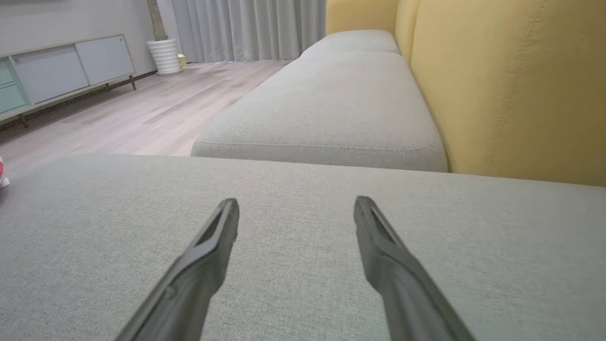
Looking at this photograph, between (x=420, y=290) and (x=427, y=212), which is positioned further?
(x=427, y=212)

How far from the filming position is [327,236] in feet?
0.892

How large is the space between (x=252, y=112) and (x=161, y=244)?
0.479m

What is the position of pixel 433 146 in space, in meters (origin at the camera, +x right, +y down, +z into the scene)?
(0.256, -0.046, 0.571)

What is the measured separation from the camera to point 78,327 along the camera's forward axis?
0.666 feet

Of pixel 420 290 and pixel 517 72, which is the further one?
pixel 517 72

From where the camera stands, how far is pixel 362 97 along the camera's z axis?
2.395ft

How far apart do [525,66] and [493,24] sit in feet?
0.318

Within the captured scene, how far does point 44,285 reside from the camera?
0.783 feet

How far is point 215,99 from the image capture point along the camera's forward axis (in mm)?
2260

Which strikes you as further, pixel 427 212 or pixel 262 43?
pixel 262 43

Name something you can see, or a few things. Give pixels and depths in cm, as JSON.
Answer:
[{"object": "low TV cabinet", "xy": [7, 85], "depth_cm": 170.0}]

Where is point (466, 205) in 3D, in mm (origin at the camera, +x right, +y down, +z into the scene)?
(177, 39, 314)

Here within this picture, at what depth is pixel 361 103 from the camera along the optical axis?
70.0 centimetres

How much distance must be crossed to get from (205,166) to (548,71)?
50.7 centimetres

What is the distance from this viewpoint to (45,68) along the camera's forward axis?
6.294ft

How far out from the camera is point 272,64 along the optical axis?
138.50 inches

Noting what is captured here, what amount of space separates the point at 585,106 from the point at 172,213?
22.04 inches
